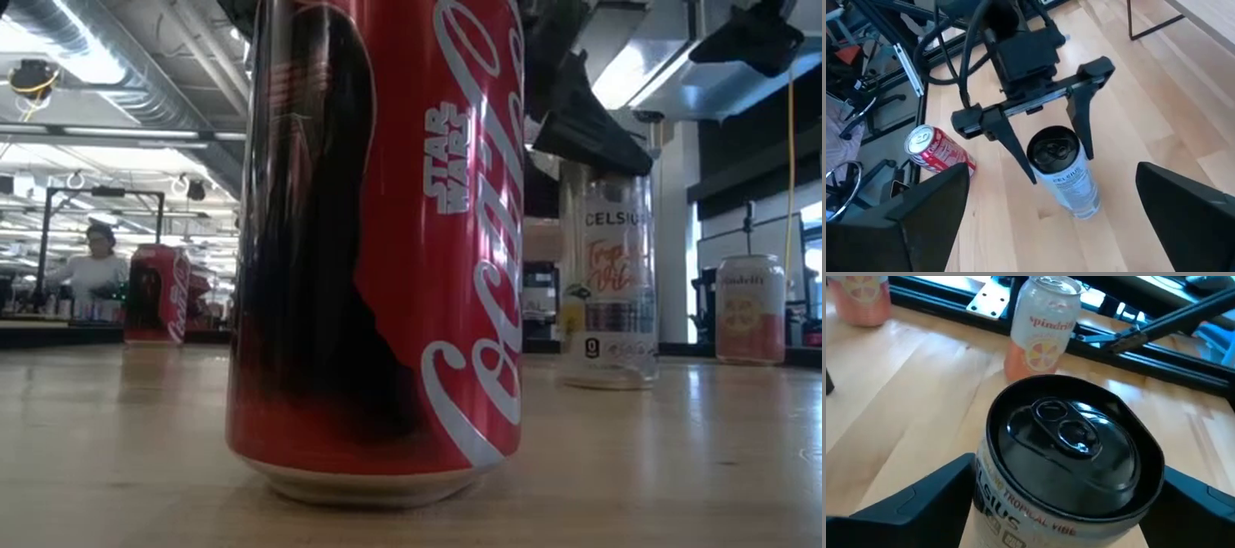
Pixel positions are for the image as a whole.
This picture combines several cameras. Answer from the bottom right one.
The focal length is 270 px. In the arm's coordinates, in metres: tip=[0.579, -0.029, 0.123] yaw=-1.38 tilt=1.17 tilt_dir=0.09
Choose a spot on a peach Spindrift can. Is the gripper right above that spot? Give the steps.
Peach Spindrift can: pixel (1044, 325)
Spot straight below the gripper: (1045, 463)
Offset right in the picture ≈ 0.018 m
Offset up in the picture ≈ 0.187 m
Picture right, in the arm's axes = (cos(yaw), sin(yaw)) = (cos(-1.38), sin(-1.38)) = (0.190, -0.982)
Picture up, in the arm's axes = (-sin(yaw), cos(yaw)) = (0.982, 0.190)
Move = offset right × picture right + offset up × picture up = 0.018 × (0.190, -0.982) + 0.187 × (0.982, 0.190) = (0.187, 0.018) m
New position = tip + move = (0.579, -0.029) + (0.187, 0.018) = (0.766, -0.011) m
Length of the move = √(0.187² + 0.018²) = 0.188 m
Lined up (within 0.02 m)? 0.188 ≥ 0.02, so no
